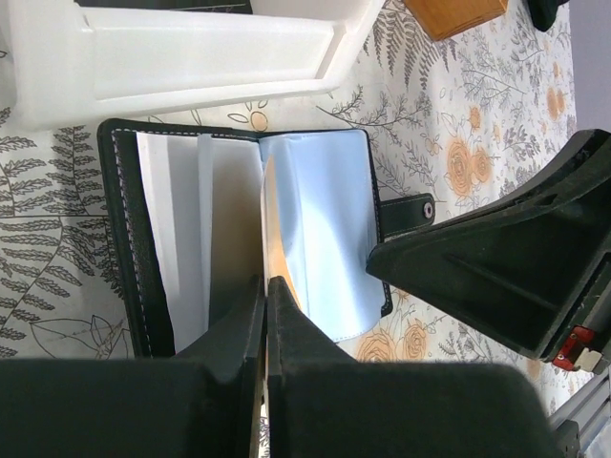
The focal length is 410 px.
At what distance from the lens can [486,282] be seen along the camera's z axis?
187 millimetres

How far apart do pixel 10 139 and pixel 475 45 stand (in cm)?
36.1

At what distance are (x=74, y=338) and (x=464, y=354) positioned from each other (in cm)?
26.9

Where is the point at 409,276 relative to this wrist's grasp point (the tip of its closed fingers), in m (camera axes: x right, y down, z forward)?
(0.062, 0.002, 0.048)

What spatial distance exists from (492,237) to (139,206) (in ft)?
0.48

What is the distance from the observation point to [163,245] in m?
0.13

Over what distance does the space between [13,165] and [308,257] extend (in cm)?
11.7

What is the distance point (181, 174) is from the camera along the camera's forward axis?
13.9 centimetres

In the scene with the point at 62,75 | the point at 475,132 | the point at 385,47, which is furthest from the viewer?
the point at 475,132

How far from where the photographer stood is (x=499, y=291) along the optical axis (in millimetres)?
186

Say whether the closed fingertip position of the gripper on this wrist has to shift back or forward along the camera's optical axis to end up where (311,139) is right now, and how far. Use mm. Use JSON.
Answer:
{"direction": "forward", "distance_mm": 39}

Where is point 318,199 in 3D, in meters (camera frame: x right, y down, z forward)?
(0.006, -0.013, 0.189)

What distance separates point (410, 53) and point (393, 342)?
0.19 m

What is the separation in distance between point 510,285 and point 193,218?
0.14 m

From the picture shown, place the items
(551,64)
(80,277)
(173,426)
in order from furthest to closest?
(551,64) > (80,277) > (173,426)

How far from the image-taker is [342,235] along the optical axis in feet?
0.65

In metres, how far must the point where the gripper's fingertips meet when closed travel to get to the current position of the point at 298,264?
0.03

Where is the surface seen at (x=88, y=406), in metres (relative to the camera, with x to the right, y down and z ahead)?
(-0.017, 0.014, 0.030)

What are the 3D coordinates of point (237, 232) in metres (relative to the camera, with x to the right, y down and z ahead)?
(-0.026, 0.001, 0.153)

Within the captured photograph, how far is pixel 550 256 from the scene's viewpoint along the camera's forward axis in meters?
0.18

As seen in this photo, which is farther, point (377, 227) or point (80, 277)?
point (377, 227)

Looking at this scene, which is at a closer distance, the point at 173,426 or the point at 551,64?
the point at 173,426

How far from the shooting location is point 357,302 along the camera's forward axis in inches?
8.11

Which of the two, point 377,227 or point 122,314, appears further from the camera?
point 377,227

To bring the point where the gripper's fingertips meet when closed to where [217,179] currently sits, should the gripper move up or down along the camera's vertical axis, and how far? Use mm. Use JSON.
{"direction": "up", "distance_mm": 38}

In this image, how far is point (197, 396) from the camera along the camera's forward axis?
0.110 feet

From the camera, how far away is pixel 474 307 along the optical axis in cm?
19.0
